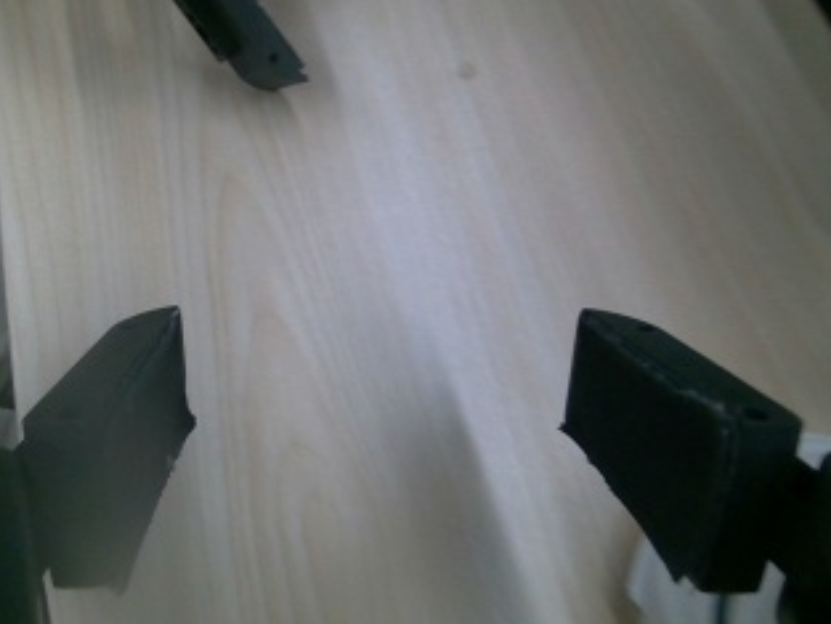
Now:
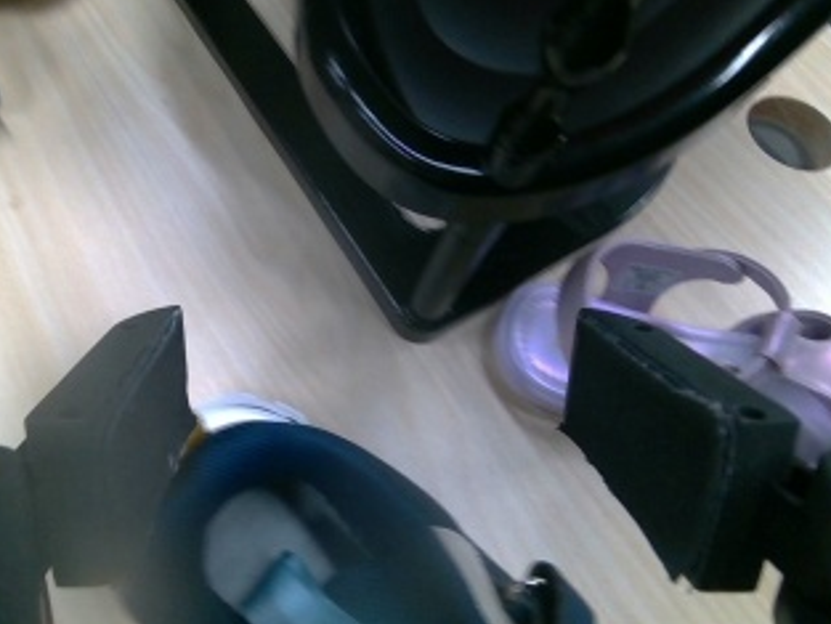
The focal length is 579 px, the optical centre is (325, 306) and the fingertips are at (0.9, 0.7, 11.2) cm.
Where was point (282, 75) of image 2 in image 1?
out of view
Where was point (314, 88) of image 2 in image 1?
out of view
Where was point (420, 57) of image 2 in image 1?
out of view
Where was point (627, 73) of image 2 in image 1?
out of view
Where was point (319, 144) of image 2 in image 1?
out of view
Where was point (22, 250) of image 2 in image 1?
[472, 138]
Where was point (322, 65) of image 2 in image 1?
out of view
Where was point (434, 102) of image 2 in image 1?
out of view
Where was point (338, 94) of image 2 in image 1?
out of view
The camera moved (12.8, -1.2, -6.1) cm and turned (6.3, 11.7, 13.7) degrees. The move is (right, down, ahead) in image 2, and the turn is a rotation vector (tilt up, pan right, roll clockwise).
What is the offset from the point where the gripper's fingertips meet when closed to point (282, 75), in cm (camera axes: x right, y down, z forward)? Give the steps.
In image 1: out of view, so can't triangulate
Depth by eye ≈ 27.7 cm
Right of the camera = (x - centre x) * depth / focal length = (282 - 325) * 27.7 / 579 = -2.1 cm
Down from the camera = (y - centre y) * depth / focal length = (75 - 306) * 27.7 / 579 = -11.1 cm
From the fingertips = (right, down, depth) - fingertips = (-2.1, -11.1, 27.7) - (0.9, 0.7, 11.2) = (-3.0, -11.8, 16.5) cm
Would closing now pinch that exact spot? no
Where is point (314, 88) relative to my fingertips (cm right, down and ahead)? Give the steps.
In image 1: out of view, so can't triangulate
Depth by eye ≈ 16.6 cm
Right of the camera = (x - centre x) * depth / focal length = (314 - 325) * 16.6 / 579 = -0.3 cm
Down from the camera = (y - centre y) * depth / focal length = (88 - 306) * 16.6 / 579 = -6.3 cm
From the fingertips = (right, down, depth) - fingertips = (-0.3, -6.3, 16.6) - (0.9, 0.7, 11.2) = (-1.2, -7.0, 5.4) cm
Would closing now pinch that exact spot? no
